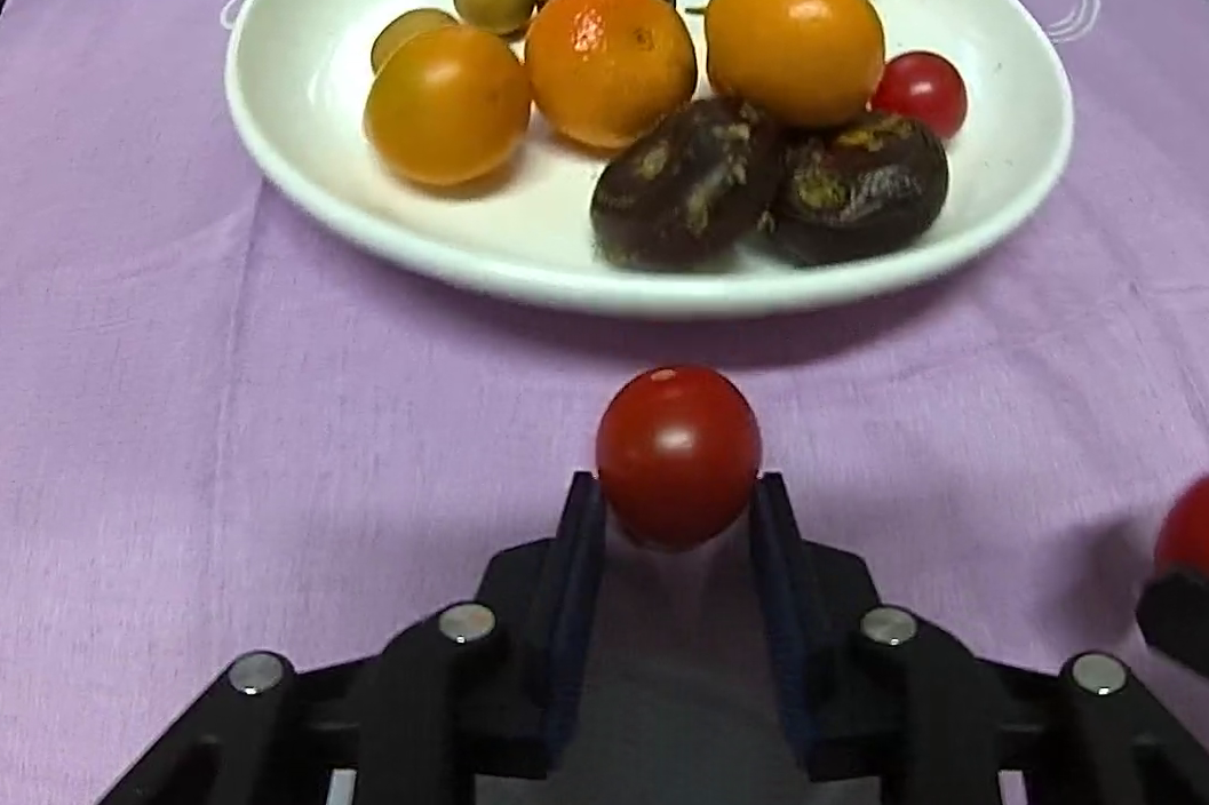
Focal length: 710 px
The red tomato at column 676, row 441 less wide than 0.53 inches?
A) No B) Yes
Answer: A)
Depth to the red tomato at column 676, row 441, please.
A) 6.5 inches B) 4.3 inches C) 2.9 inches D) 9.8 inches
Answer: B)
